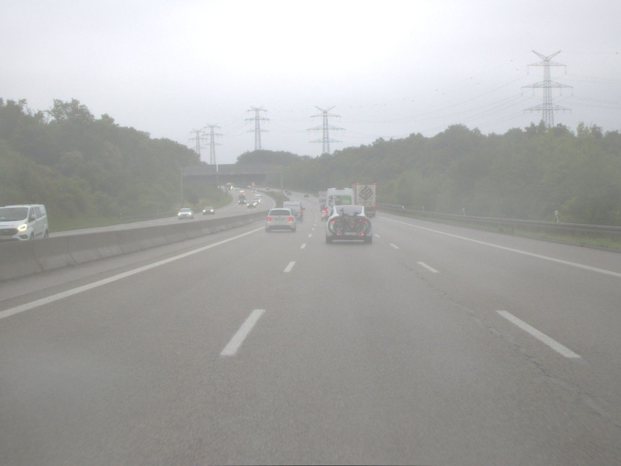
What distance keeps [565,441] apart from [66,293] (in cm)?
1585

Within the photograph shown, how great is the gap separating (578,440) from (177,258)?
2925 cm

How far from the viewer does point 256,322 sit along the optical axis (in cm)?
1747

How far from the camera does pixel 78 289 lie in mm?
24393

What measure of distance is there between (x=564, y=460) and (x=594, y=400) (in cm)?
283

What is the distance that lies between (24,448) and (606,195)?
202 ft

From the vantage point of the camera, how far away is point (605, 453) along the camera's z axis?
27.6 feet

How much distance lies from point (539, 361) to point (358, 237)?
3883 cm

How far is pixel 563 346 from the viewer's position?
1460cm

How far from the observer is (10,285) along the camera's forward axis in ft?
83.4

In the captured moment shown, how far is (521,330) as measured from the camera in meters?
16.2

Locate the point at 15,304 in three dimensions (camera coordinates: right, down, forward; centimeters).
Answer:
(-452, 109, 2042)

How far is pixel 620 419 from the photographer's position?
9.62 m

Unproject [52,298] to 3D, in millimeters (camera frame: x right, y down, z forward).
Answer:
(-4237, 1061, 21880)

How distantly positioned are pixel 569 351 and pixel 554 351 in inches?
7.2

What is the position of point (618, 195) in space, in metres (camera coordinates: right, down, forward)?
(15.08, -1.84, 65.00)

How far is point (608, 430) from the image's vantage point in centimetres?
911

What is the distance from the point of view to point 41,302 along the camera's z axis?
20990 mm
